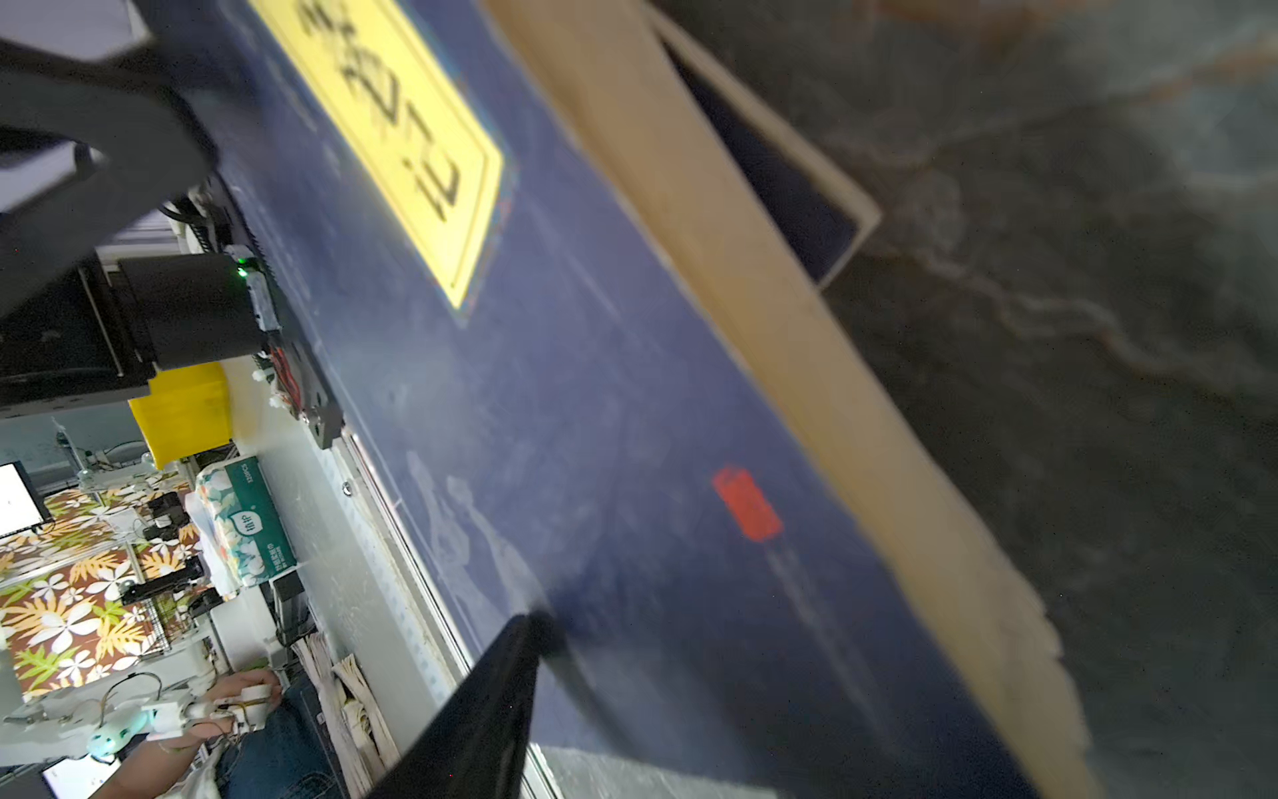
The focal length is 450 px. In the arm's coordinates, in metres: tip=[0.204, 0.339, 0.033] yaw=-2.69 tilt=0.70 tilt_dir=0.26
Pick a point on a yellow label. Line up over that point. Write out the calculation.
Yellow label: at (375, 76)
Where the gripper would land: (641, 641)
Offset right in the picture: about -0.021 m
Offset up in the picture: about 0.094 m
Picture right, in the arm's axes = (cos(yaw), sin(yaw)) = (cos(-2.69), sin(-2.69)) = (-0.900, -0.436)
Picture up, in the arm's axes = (-sin(yaw), cos(yaw)) = (0.436, -0.900)
Move = offset right * picture right + offset up * picture up = -0.021 * (-0.900, -0.436) + 0.094 * (0.436, -0.900) = (0.060, -0.075) m
New position = tip + move = (0.204, 0.339) + (0.060, -0.075) = (0.264, 0.264) m
Distance to move = sqrt(0.060^2 + (-0.075)^2) = 0.096 m
Lined up before moving (within 0.02 m)? 0.096 >= 0.02, so no
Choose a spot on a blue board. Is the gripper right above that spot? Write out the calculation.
Blue board: at (832, 692)
Where the gripper would land: (641, 641)
Offset right in the picture: about 0.039 m
Offset up in the picture: about 0.031 m, ignoring height (the point only appears below the landing spot because of the viewpoint)
Picture right, in the arm's axes = (cos(yaw), sin(yaw)) = (cos(-2.69), sin(-2.69)) = (-0.900, -0.436)
Picture up, in the arm's axes = (-sin(yaw), cos(yaw)) = (0.436, -0.900)
Move = offset right * picture right + offset up * picture up = 0.039 * (-0.900, -0.436) + 0.031 * (0.436, -0.900) = (-0.022, -0.045) m
New position = tip + move = (0.204, 0.339) + (-0.022, -0.045) = (0.182, 0.294) m
Distance to move = sqrt((-0.022)^2 + (-0.045)^2) = 0.050 m
Lined up (within 0.02 m)? 0.050 >= 0.02, so no
